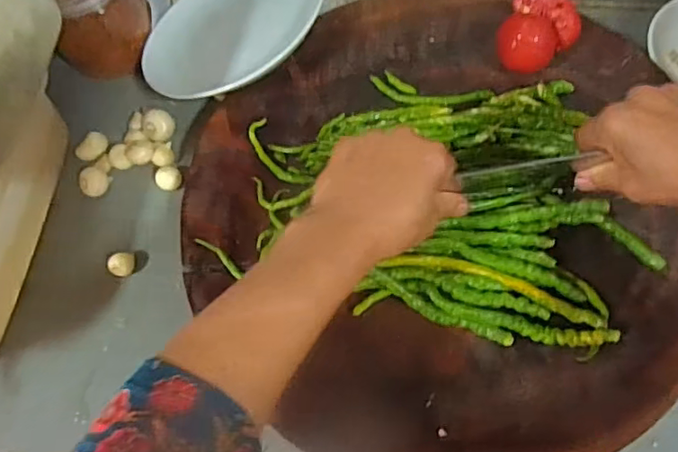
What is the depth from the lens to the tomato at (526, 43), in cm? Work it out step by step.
Edges: (496, 42), (557, 42)
Real size across the view ≈ 5.4 cm
Size in pixels = 557 - 496 = 61 px
Focal length ≈ 560 px
Distance = focal length * real size / size in pixels = 560 * 5.4 / 61 = 49.6 cm
